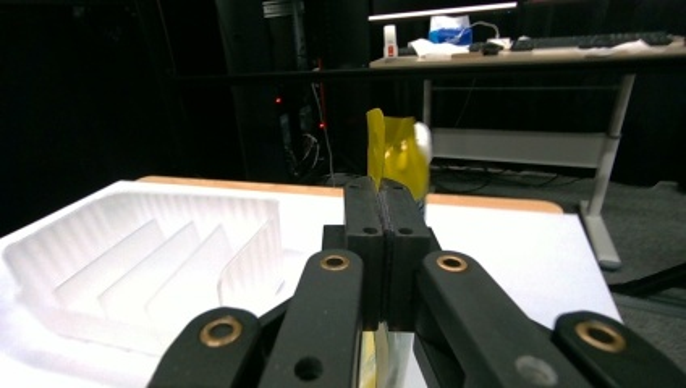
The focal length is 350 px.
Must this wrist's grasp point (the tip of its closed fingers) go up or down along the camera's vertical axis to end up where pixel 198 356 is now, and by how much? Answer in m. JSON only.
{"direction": "down", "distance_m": 0.018}

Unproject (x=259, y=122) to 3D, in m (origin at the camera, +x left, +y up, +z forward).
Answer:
(0.389, 0.338, 1.657)

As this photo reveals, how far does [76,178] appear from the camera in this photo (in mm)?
1182

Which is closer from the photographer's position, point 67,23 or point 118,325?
point 118,325

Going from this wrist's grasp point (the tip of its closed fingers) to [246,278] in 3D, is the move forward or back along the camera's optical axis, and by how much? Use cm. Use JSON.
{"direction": "forward", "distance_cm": 18.0}

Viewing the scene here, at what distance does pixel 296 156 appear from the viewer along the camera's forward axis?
6.745ft

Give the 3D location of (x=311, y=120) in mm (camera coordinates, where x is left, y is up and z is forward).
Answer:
(185, 439, 2108)

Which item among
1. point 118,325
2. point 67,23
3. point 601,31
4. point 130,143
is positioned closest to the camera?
point 118,325

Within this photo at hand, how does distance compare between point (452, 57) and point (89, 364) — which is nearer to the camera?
point (89, 364)

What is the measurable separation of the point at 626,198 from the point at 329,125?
1.730m

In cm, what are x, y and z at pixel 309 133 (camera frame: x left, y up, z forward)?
(19.3, 35.8, 208.8)

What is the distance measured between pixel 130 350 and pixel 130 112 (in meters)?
1.302

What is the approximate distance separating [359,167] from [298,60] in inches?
26.26

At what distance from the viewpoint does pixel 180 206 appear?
1.290 ft

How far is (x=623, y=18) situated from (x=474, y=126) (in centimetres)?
73.6

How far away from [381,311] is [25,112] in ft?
4.443

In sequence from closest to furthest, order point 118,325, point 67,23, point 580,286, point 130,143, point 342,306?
point 342,306 < point 118,325 < point 580,286 < point 67,23 < point 130,143

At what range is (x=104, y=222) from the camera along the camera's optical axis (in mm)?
402

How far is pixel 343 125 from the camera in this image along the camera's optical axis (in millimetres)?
2029

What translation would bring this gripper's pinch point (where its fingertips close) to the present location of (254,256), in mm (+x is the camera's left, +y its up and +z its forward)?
(83, -47, 188)

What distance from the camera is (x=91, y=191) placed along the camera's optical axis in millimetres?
1237

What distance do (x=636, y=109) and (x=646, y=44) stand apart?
1085 millimetres

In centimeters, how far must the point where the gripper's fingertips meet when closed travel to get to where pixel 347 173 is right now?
209.7

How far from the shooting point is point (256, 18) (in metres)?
1.522

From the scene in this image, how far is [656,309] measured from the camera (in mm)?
1186

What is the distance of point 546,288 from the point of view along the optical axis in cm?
33.3

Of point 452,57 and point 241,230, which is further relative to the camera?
point 452,57
